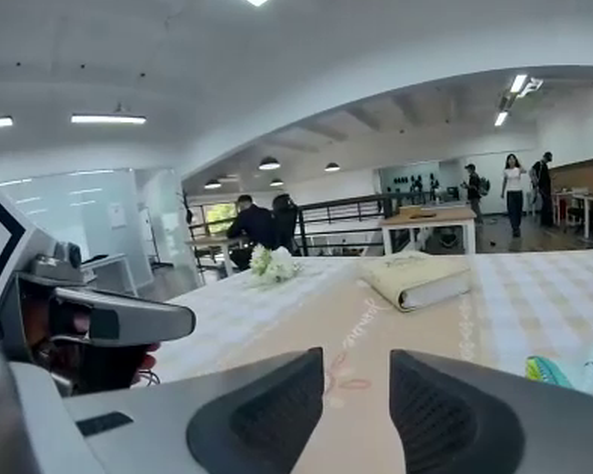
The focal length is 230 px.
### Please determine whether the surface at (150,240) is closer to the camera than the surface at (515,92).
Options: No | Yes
No

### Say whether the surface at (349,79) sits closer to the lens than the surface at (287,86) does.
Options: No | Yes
Yes

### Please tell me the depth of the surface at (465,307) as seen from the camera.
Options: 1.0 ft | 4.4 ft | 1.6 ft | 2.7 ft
1.0 ft

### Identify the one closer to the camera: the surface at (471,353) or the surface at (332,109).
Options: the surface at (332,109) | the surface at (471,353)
the surface at (471,353)

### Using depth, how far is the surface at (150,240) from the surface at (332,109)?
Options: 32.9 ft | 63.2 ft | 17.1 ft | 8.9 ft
17.1 ft

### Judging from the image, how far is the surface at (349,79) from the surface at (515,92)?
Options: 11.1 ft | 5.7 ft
11.1 ft

